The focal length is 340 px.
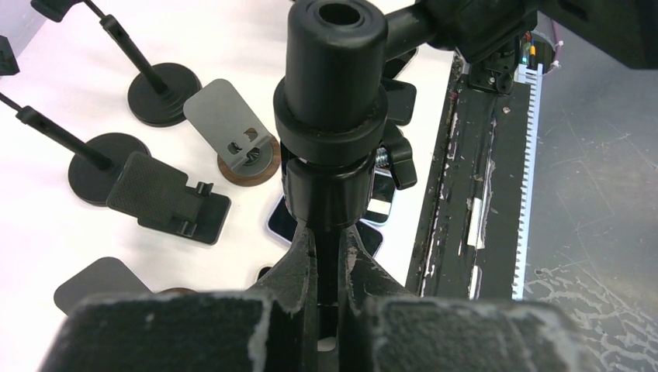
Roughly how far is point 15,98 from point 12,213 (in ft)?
0.651

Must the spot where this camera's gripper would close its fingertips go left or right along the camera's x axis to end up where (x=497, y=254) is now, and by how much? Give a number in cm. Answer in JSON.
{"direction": "right", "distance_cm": 22.1}

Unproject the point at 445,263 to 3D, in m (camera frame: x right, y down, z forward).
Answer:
(0.147, 0.102, 0.443)

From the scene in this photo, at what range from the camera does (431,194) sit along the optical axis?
1.574ft

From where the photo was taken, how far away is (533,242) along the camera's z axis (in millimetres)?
452

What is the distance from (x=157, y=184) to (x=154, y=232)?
111 millimetres

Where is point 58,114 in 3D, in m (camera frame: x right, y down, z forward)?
(-0.431, -0.114, 0.519)

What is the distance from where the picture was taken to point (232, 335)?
3.2cm

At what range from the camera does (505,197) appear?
474 millimetres

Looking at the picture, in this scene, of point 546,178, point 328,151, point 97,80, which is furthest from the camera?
point 97,80

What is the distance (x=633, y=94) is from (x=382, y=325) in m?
0.713

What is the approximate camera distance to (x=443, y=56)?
56.3 centimetres

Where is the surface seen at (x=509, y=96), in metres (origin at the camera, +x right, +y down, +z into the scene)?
(0.280, -0.145, 0.532)

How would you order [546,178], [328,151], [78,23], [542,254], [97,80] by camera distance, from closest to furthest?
[328,151] → [542,254] → [546,178] → [97,80] → [78,23]

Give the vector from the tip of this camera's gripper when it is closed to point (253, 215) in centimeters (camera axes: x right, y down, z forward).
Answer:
(-11.0, 2.0, 31.6)

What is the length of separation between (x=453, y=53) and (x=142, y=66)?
48.3cm

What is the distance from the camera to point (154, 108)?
50.8 centimetres

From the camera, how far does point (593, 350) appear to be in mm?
406

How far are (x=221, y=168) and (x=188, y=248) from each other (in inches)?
4.70

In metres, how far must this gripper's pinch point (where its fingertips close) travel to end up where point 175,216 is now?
0.308

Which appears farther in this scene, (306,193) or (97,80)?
(97,80)

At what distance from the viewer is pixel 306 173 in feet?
0.303

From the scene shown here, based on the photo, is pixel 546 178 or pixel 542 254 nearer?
pixel 542 254

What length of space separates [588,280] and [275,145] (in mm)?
463

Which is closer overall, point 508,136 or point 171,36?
point 508,136

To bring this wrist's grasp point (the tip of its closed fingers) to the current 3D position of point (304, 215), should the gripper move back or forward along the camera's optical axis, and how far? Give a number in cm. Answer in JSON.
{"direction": "back", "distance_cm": 4.2}

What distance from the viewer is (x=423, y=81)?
544 millimetres
